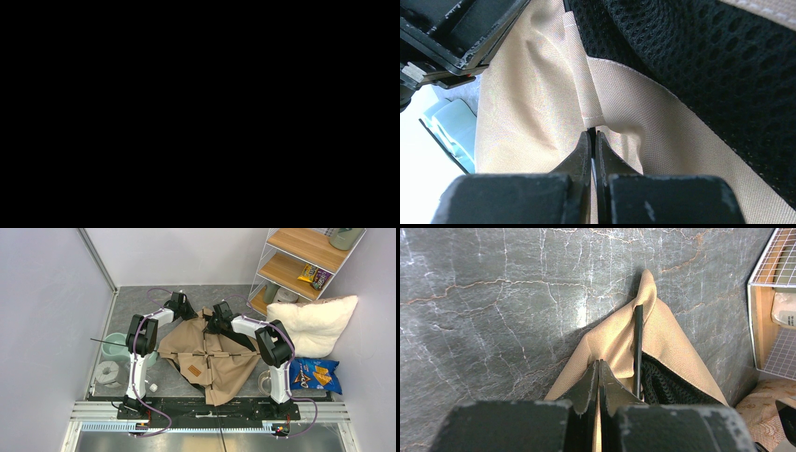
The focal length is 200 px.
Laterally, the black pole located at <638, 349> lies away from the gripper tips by 0.031 m right.
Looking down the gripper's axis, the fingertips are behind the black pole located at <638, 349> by 0.015 m.
